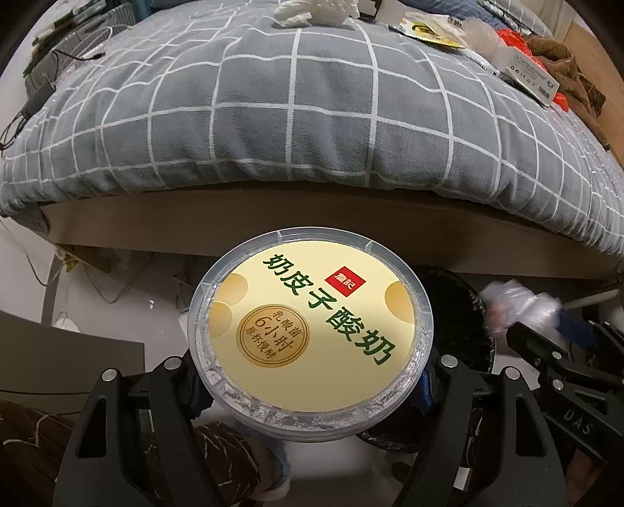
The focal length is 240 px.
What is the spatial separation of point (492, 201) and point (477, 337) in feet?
0.958

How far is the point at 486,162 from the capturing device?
0.389 feet

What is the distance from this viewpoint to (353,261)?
96 mm

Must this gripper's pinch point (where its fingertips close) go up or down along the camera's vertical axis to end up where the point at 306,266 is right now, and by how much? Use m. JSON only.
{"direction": "up", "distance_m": 0.031}

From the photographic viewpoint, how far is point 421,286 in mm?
88

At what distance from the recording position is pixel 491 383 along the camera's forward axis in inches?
2.41

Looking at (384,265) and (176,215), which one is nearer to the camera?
(384,265)

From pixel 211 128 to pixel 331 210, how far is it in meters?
0.125

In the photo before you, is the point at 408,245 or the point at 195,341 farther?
the point at 408,245

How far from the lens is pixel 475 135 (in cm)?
11.4

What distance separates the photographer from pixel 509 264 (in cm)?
29.8

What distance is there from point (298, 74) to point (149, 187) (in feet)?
0.449

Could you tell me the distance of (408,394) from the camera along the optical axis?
0.062 m

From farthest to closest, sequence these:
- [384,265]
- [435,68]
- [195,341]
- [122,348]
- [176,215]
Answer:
[122,348] > [176,215] > [435,68] > [384,265] > [195,341]

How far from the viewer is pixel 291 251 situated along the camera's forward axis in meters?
0.100

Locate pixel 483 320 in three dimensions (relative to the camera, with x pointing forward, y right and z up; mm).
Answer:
(307, 284, -105)

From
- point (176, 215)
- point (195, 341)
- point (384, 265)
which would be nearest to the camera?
point (195, 341)

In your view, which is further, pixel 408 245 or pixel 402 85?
pixel 408 245

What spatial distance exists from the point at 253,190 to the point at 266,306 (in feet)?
0.442

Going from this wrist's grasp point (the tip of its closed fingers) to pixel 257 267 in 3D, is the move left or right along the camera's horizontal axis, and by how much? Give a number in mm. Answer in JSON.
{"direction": "left", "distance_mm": 20}

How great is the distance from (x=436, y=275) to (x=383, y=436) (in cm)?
25.7

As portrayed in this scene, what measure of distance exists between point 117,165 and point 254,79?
12.2cm

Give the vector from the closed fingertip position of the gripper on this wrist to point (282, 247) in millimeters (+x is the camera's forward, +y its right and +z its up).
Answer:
(-29, -11, 38)

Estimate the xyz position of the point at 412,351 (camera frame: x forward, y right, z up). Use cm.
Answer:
(6.9, 3.3, -3.1)

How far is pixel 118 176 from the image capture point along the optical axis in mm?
137

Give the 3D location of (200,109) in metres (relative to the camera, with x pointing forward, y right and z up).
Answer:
(0.116, -0.067, 0.091)

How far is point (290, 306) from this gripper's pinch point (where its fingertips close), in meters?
0.053
